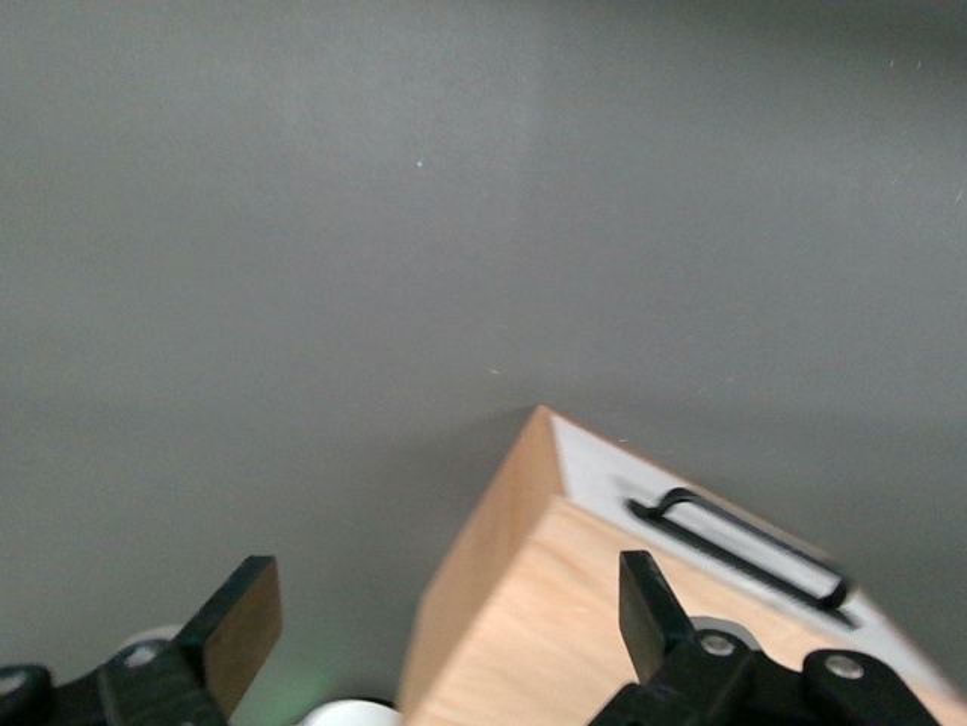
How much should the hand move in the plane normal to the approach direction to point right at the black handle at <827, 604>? 10.8 inches to the right, 5.7 inches down
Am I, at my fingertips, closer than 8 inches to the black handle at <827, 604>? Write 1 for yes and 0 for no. 0
